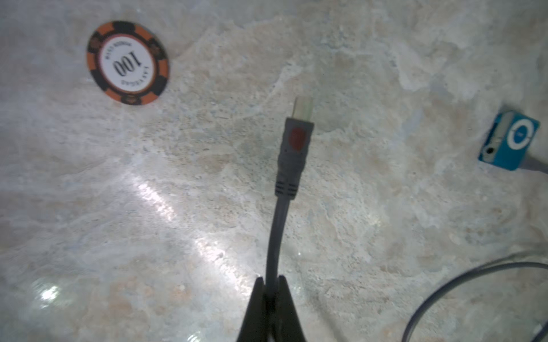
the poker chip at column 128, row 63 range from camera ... 11cm
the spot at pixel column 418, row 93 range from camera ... 15cm
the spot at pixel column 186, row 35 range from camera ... 11cm
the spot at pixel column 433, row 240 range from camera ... 18cm
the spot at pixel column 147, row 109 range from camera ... 12cm
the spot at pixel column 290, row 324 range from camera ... 6cm
